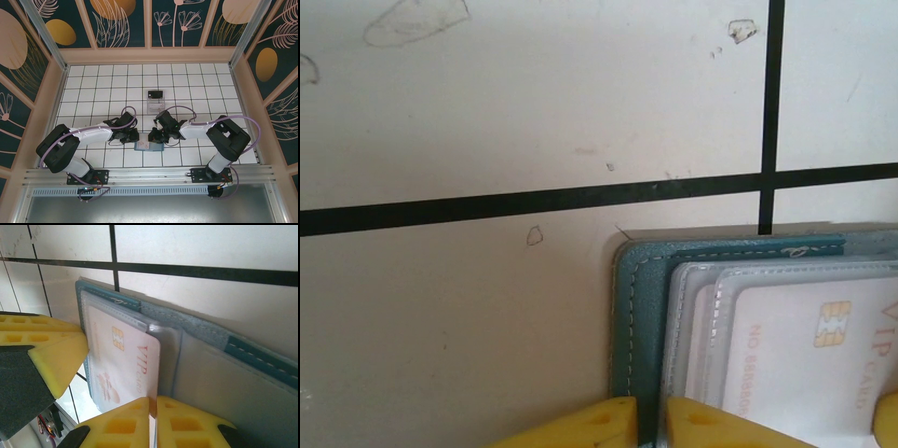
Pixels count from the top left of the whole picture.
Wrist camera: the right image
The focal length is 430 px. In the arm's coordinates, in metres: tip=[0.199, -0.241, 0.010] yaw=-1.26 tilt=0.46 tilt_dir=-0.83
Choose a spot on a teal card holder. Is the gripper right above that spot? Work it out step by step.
Teal card holder: pixel (629, 312)
Spot straight below the gripper: (649, 414)
Error right in the image ≈ -0.003 m
Error up in the image ≈ 0.025 m
Image right, in the arm's axes = (cos(yaw), sin(yaw)) = (cos(-1.26), sin(-1.26)) = (0.306, -0.952)
Image up, in the arm's axes = (-sin(yaw), cos(yaw)) = (0.952, 0.306)
Move = error right × image right + error up × image up = -0.003 × (0.306, -0.952) + 0.025 × (0.952, 0.306) = (0.023, 0.011) m
Goal = tip + move = (0.199, -0.241) + (0.023, 0.011) = (0.222, -0.230) m
Length of the move = √(0.023² + 0.011²) = 0.025 m
Lined up (within 0.02 m)? 0.025 ≥ 0.02, so no
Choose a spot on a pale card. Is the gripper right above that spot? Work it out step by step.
Pale card: pixel (808, 355)
Spot straight below the gripper: (649, 414)
Error right in the image ≈ 0.039 m
Error up in the image ≈ 0.010 m
Image right, in the arm's axes = (cos(yaw), sin(yaw)) = (cos(-1.26), sin(-1.26)) = (0.306, -0.952)
Image up, in the arm's axes = (-sin(yaw), cos(yaw)) = (0.952, 0.306)
Move = error right × image right + error up × image up = 0.039 × (0.306, -0.952) + 0.010 × (0.952, 0.306) = (0.021, -0.034) m
Goal = tip + move = (0.199, -0.241) + (0.021, -0.034) = (0.220, -0.275) m
Length of the move = √(0.021² + (-0.034)²) = 0.040 m
Lined up (within 0.02 m)? 0.040 ≥ 0.02, so no
